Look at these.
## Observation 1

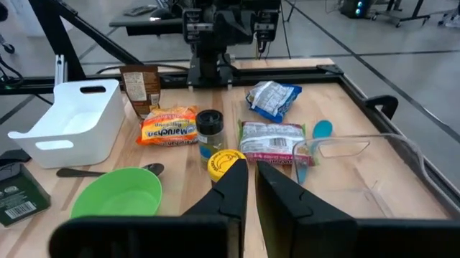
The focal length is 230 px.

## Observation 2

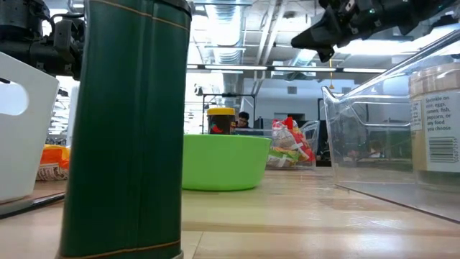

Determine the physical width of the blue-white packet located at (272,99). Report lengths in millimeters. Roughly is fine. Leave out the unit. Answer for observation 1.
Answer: 98
